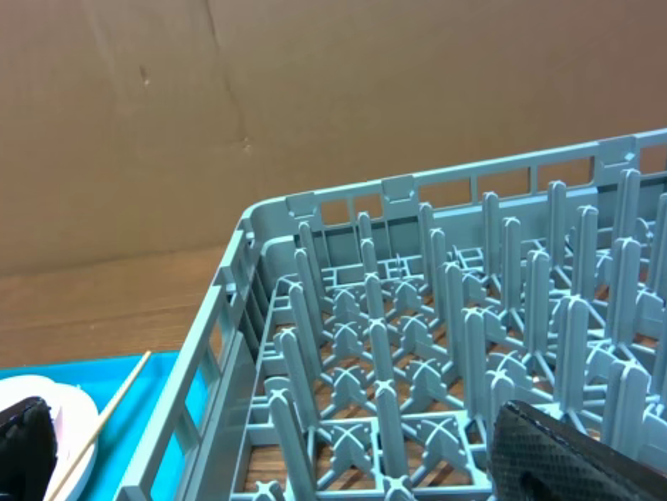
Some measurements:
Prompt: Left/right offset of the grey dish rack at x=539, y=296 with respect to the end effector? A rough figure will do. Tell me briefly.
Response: From here, 175 mm right.

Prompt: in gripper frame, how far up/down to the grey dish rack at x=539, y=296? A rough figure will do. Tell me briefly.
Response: Shift 80 mm down.

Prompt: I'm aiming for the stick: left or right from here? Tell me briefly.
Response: Hmm, left.

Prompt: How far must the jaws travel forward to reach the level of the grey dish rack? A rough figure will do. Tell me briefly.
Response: Close to 193 mm.

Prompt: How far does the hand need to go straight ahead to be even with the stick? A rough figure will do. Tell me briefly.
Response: 255 mm or so.

